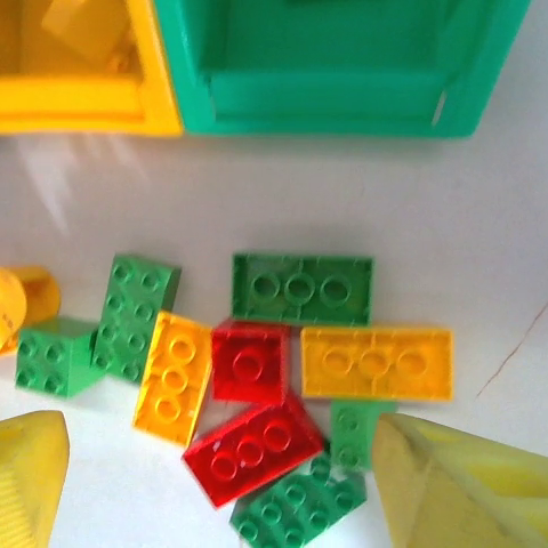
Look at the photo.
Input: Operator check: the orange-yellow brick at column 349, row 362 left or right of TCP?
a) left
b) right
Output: b) right
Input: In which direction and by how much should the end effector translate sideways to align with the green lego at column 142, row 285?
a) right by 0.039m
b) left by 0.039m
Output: b) left by 0.039m
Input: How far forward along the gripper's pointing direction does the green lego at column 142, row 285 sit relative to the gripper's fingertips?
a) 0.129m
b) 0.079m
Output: a) 0.129m
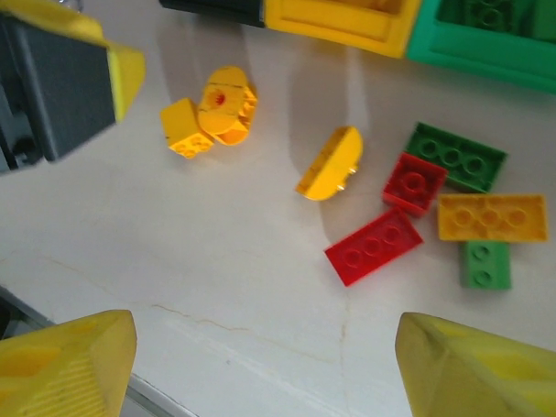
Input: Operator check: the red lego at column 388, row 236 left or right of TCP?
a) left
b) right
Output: b) right
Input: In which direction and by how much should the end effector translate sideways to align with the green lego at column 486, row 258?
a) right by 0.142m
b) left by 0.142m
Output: a) right by 0.142m
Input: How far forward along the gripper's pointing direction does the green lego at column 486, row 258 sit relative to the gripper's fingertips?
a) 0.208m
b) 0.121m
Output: b) 0.121m
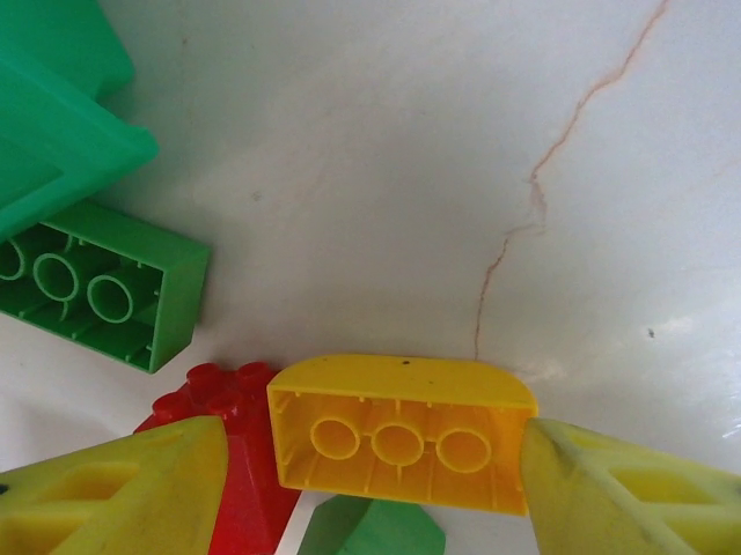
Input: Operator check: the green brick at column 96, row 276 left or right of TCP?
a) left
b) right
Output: a) left
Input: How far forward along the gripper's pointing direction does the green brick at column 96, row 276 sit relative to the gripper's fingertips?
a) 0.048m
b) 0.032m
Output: b) 0.032m
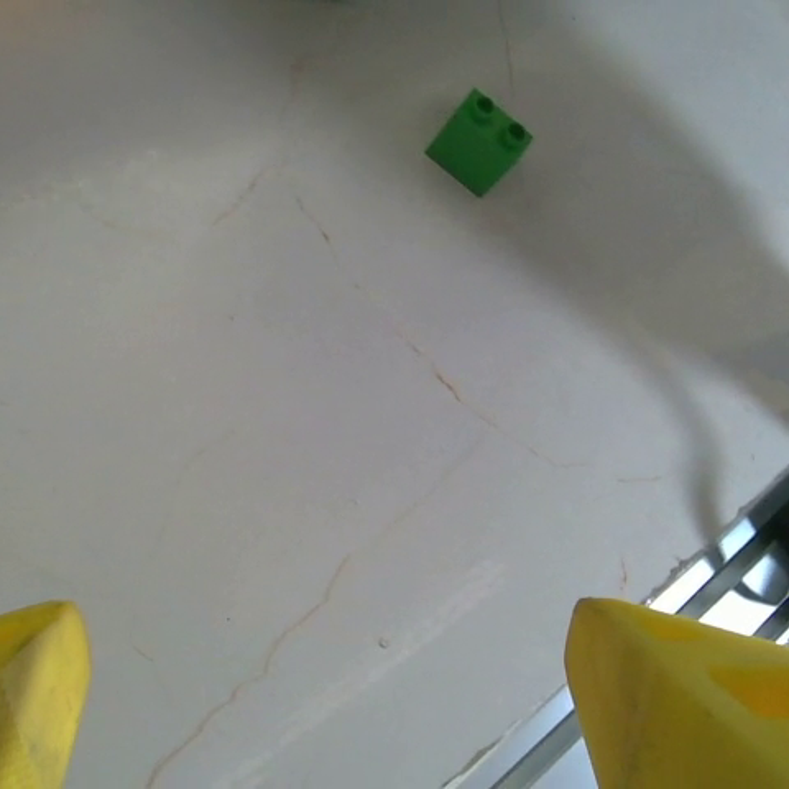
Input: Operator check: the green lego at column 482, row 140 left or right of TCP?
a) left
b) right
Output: b) right
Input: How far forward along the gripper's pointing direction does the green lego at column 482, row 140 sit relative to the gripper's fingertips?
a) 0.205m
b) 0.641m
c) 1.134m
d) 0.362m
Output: a) 0.205m
